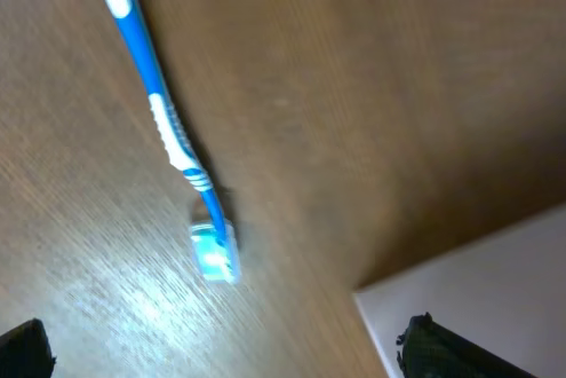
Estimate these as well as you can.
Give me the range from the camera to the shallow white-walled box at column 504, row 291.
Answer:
~20cm
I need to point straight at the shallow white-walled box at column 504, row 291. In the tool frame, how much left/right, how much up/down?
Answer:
right 15cm, down 6cm
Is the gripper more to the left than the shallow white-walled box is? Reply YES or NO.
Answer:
YES
